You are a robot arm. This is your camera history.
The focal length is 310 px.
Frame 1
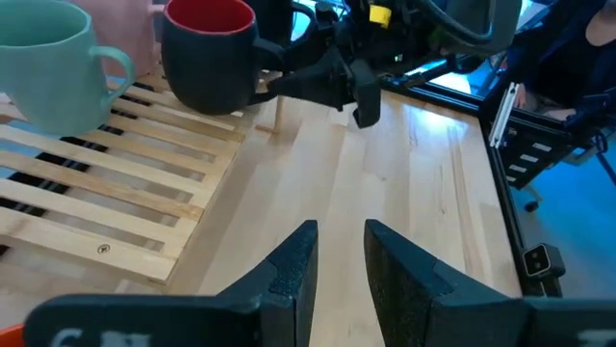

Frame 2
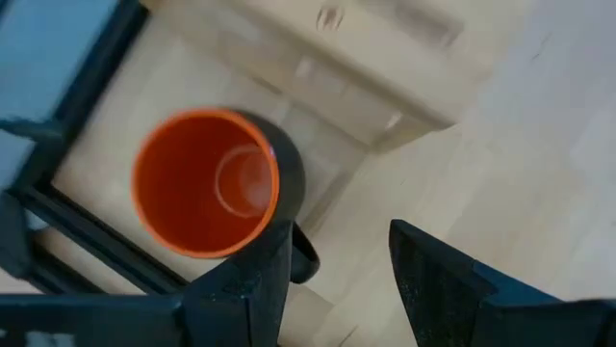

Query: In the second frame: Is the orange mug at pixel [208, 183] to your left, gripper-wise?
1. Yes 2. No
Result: 1
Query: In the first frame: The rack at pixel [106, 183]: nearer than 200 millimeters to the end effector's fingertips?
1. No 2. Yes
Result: 1
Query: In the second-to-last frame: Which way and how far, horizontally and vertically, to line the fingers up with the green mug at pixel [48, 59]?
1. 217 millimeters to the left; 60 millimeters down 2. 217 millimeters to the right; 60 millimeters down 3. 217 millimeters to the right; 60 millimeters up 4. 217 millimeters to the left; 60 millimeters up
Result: 4
